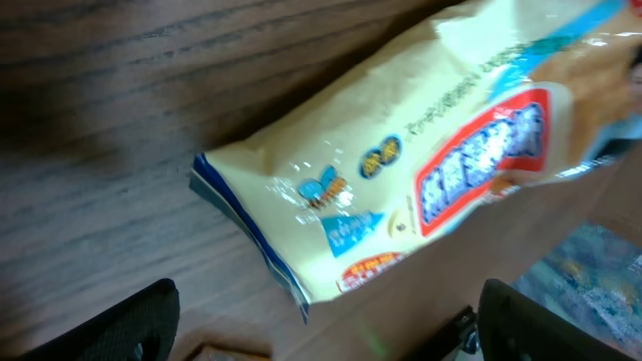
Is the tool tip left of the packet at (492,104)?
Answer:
Yes
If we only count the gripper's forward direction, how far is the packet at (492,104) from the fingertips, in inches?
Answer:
About 2.9 inches
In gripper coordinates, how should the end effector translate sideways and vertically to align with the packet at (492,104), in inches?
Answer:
Right by 3.0 inches, up by 1.5 inches
